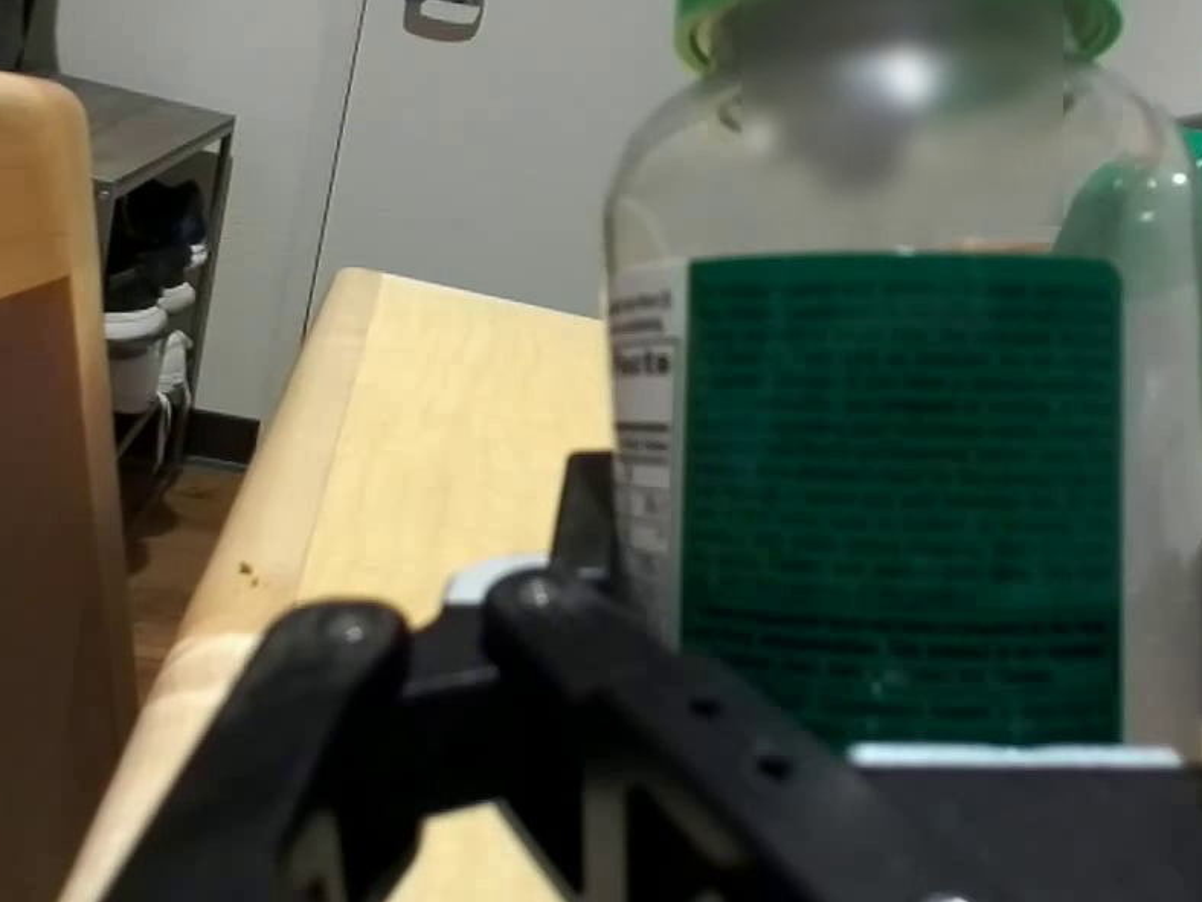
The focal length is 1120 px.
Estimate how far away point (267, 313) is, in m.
2.145
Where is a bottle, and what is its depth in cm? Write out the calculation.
Location: (906, 214)
Opposite edges: (609, 298), (1199, 283)
Size in pixels = √((1199 - 609)² + (298 - 283)²) = 590 px
True size ≈ 6.5 cm
Depth = focal length · true size / size in pixels = 1120 · 6.5 / 590 = 12.3 cm
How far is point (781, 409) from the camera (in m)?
0.113
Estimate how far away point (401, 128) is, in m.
2.060
